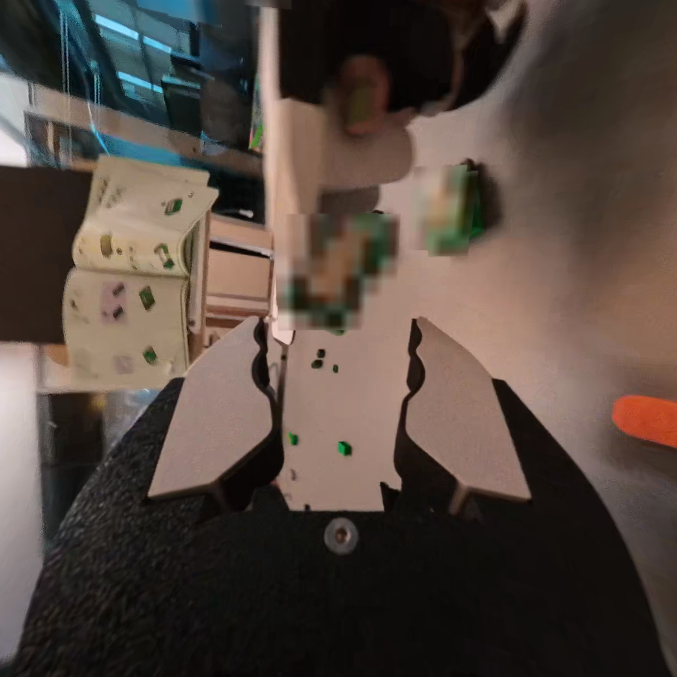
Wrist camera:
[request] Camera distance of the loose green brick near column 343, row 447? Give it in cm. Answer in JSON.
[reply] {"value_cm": 30.6}
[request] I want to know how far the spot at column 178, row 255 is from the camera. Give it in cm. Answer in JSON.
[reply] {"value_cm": 42.6}
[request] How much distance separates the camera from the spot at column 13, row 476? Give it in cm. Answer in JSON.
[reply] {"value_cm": 309.8}
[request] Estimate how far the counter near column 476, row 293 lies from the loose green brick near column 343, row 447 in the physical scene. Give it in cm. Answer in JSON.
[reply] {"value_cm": 21.1}
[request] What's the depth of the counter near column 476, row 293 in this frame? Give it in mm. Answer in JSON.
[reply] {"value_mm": 176}
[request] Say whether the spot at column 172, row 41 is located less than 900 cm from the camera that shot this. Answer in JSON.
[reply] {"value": true}
